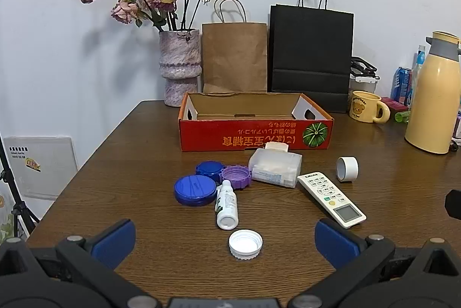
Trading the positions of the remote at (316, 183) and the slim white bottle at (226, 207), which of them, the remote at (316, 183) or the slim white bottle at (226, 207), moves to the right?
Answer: The slim white bottle
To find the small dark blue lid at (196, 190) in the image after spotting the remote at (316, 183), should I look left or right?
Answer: Left
